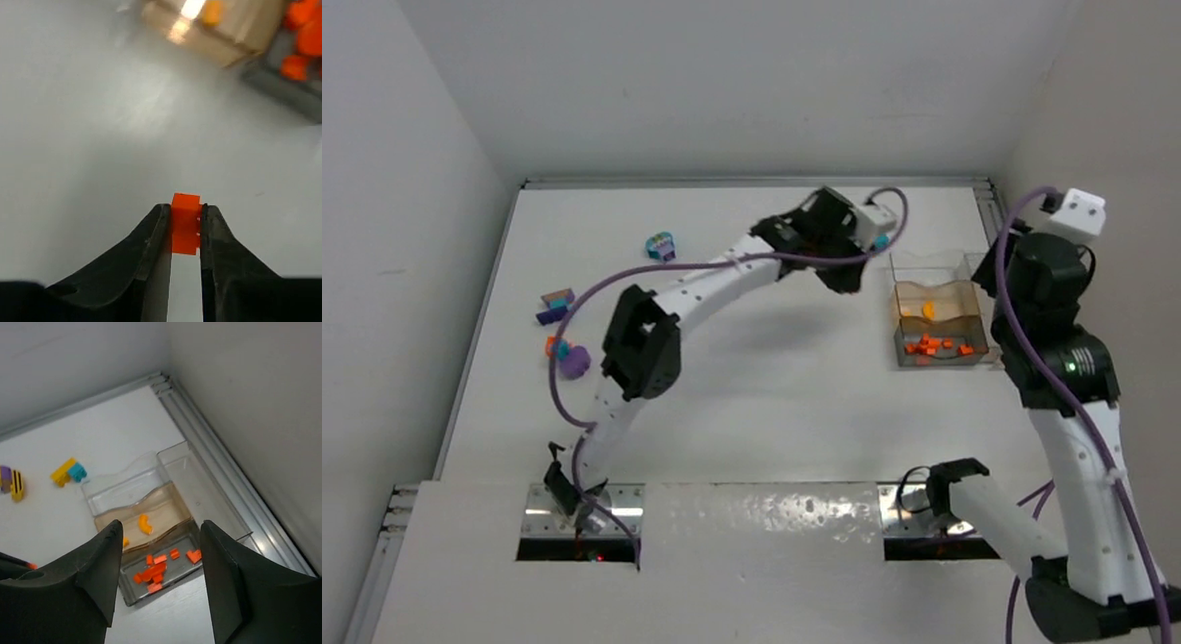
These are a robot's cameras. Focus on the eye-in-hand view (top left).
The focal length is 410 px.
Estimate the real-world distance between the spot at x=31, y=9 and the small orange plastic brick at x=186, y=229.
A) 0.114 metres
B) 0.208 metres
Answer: B) 0.208 metres
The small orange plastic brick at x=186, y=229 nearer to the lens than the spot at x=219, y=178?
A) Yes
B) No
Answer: A) Yes
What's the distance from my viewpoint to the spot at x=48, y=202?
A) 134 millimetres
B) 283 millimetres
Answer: B) 283 millimetres
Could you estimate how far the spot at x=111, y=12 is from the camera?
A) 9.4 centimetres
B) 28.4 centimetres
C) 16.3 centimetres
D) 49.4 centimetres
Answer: B) 28.4 centimetres
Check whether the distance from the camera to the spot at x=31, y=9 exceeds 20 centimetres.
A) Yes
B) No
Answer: A) Yes
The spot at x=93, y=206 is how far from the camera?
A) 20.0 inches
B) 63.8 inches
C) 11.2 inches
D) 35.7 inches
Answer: C) 11.2 inches
